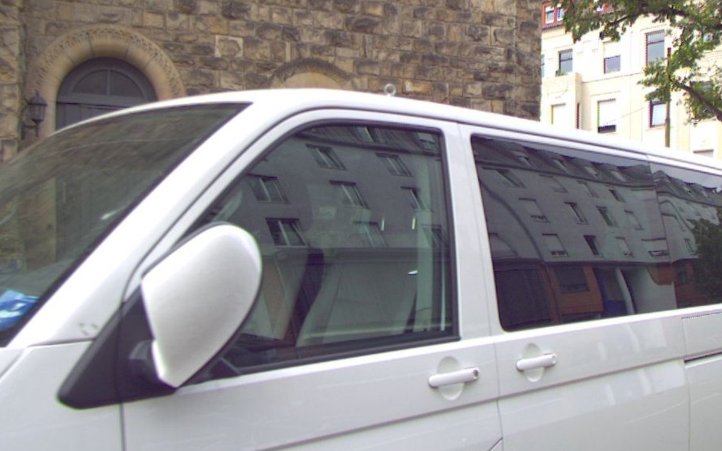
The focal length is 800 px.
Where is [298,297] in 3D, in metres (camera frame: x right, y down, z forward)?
(-0.22, 0.24, 2.78)

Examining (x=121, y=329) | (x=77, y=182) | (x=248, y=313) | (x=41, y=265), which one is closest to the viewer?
(x=41, y=265)

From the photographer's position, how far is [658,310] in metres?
2.90

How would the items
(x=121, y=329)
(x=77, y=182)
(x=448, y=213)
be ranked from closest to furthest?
(x=77, y=182)
(x=448, y=213)
(x=121, y=329)

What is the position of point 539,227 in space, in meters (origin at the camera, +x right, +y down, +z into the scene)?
(0.52, 0.01, 2.35)

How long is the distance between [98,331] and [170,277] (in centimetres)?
35

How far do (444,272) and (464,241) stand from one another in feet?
0.35

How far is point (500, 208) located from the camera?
2.38 meters

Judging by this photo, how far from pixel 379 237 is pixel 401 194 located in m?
0.20

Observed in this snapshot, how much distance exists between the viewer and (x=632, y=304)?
9.10 ft

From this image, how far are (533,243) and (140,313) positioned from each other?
1.71m

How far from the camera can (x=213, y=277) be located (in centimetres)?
319

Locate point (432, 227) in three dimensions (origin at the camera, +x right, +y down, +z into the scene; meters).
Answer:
(0.21, 0.01, 2.31)

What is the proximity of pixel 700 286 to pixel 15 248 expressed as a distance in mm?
2609

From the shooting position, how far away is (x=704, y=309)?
3.19m

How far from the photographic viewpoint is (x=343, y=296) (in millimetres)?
2595

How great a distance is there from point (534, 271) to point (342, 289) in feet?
2.04

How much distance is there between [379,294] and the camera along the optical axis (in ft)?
8.21

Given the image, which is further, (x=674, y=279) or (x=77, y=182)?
(x=674, y=279)

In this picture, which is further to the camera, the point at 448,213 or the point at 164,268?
the point at 164,268

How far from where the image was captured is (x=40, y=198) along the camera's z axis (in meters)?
1.81

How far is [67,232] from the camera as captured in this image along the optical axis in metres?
1.60

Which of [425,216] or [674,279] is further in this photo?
[674,279]
